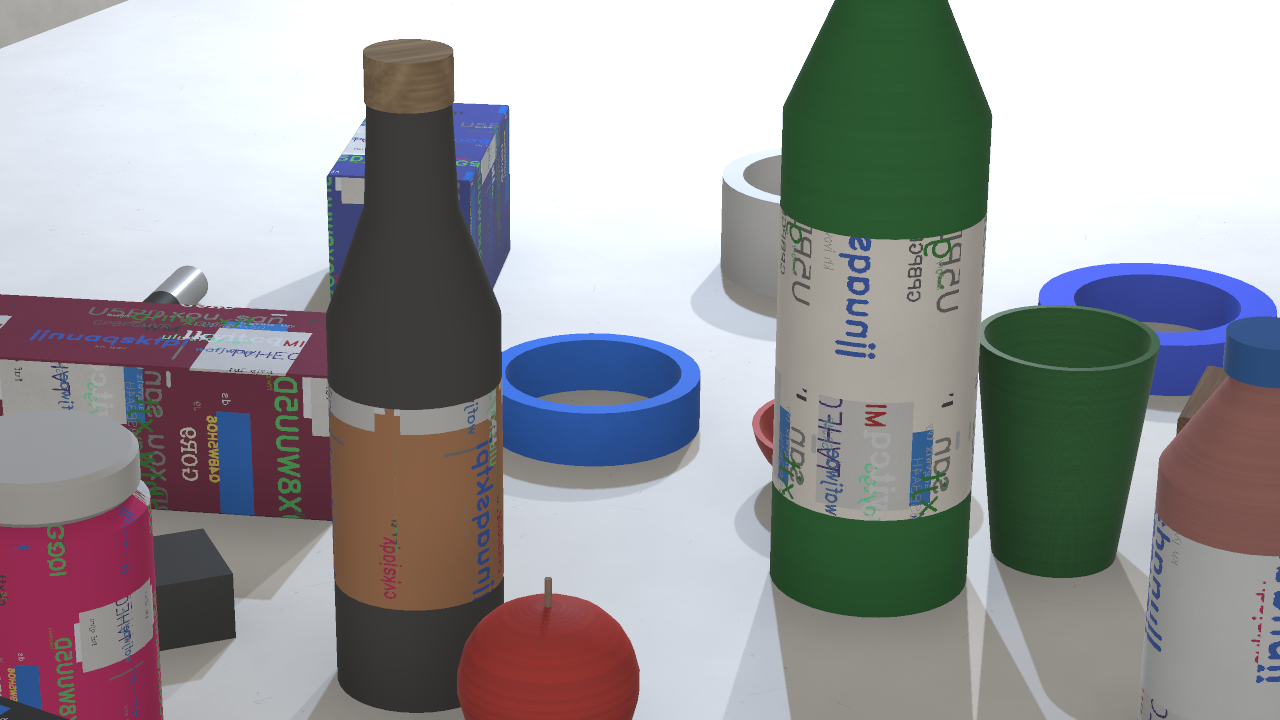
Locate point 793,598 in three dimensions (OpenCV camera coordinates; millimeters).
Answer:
(58, 90, 1109)

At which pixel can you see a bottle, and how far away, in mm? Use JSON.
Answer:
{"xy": [413, 402], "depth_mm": 981}

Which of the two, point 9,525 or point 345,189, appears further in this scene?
point 345,189

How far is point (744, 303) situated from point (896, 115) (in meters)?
0.39

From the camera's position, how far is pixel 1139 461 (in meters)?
1.23

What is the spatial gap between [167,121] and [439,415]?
73.3 cm

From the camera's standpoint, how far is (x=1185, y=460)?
0.94 metres

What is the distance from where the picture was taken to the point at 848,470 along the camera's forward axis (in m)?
1.08

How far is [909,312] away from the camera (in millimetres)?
1051

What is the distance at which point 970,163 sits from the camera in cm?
104.3

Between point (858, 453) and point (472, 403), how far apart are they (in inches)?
6.33

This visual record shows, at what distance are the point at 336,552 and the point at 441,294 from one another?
4.26 inches

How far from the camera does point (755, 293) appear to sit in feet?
4.65

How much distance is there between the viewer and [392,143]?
96.4 centimetres

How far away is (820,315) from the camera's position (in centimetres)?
106.0

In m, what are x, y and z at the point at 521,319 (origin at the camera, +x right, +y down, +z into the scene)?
(-0.056, -0.019, 1.383)

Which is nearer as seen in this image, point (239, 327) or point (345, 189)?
point (239, 327)

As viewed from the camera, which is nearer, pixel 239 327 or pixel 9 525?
pixel 9 525
